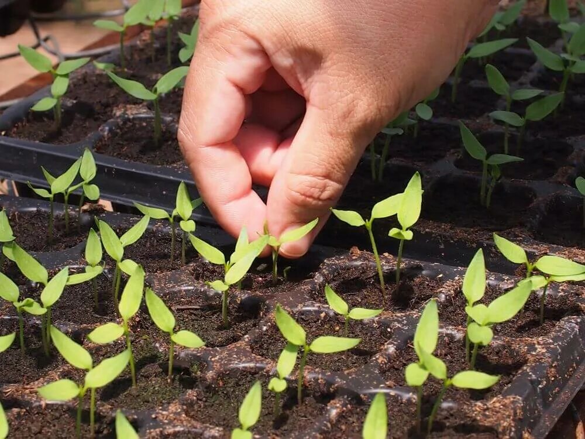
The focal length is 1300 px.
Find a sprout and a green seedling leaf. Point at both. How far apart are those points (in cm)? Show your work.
Sprout: at (126, 314), depth: about 43.0 cm
Green seedling leaf: at (251, 406), depth: about 39.5 cm
Gap across the image: about 4.9 cm
Depth gap = 43.0 - 39.5 = 3.5 cm
Total distance = sqrt(gap across the image^2 + depth gap^2) = sqrt(4.9^2 + 3.5^2) = 6.0 cm
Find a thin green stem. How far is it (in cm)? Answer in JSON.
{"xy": [301, 374], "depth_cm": 43.0}
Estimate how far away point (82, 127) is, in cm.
63.1
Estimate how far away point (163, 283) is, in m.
0.491
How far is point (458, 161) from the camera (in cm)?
58.6
